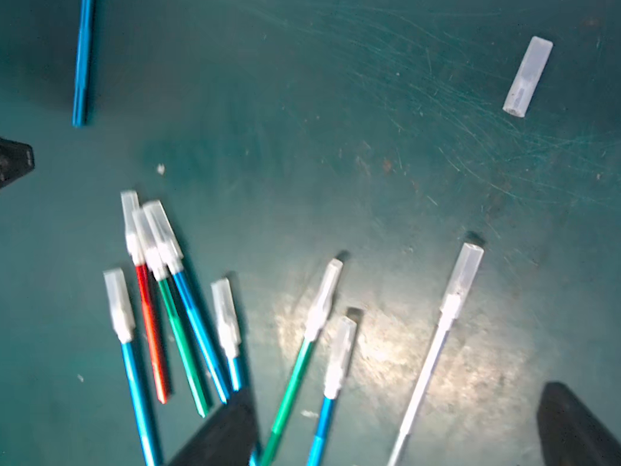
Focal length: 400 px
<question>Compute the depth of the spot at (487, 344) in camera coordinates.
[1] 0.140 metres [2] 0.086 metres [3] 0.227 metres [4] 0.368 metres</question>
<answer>3</answer>
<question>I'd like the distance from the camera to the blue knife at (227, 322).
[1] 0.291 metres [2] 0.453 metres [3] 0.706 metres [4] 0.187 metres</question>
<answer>1</answer>
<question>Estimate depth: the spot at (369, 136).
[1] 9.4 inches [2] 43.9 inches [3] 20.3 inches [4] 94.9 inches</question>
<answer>1</answer>
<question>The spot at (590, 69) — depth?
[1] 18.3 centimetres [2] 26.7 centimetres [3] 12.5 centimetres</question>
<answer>1</answer>
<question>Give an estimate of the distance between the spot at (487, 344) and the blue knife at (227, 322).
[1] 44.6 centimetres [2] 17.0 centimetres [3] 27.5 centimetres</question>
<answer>2</answer>
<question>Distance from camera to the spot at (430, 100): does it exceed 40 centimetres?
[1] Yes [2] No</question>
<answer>2</answer>
